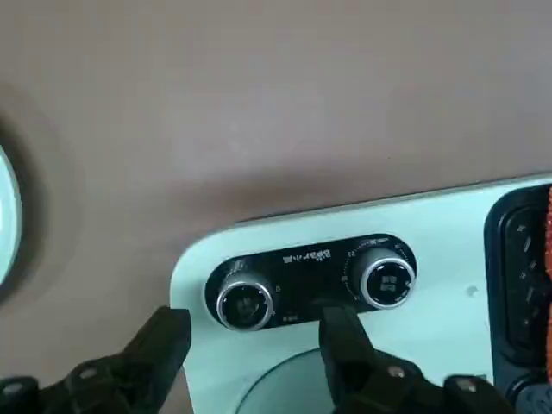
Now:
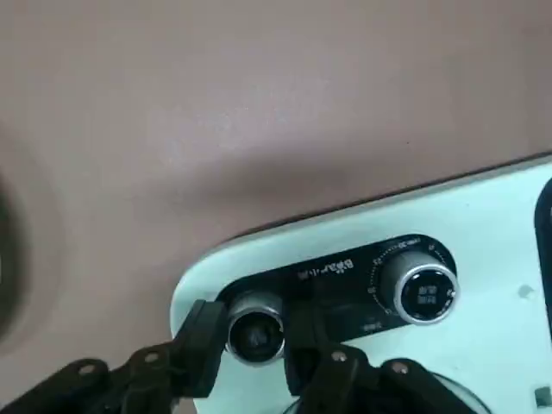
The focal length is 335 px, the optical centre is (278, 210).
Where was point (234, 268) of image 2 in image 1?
[229, 248]
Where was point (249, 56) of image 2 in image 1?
[260, 67]
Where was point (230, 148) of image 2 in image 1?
[235, 146]
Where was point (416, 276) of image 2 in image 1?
[381, 267]
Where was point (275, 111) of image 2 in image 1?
[277, 118]
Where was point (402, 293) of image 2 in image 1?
[368, 280]
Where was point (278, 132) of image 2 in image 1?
[278, 136]
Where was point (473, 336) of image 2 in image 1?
[426, 326]
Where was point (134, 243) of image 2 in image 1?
[141, 221]
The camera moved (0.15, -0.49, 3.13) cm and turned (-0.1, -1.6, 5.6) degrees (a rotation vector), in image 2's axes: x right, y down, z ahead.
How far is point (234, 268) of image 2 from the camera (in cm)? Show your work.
Same point in image 1: (229, 248)
Lens distortion: small
Without the rotation = (229, 248) rotated by (0.1, 1.6, -5.6) degrees = (242, 251)
Shift in y = 251 - 268 = -17 px
Pixels from centre = 251 - 210 = 41 px
Depth = (focal length * move down - pixels from centre * move ahead) / shift = (335 * (-0.49) - 41 * 3.13) / (-17) = (-164.15 - 128.33) / (-17) = -292.48 / (-17) = 17.2 cm
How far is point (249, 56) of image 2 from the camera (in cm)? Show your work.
Same point in image 1: (260, 67)
Lens distortion: small
Without the rotation = (260, 67) rotated by (0.1, 1.6, -5.6) degrees = (255, 69)
Shift in y = 69 - 56 = 13 px
Pixels from centre = 69 - 210 = -141 px
Depth = (focal length * move down - pixels from centre * move ahead) / shift = (335 * (-0.49) - (-141) * 3.13) / 13 = (-164.15 - (-441.33)) / 13 = 277.18 / 13 = 21.3 cm
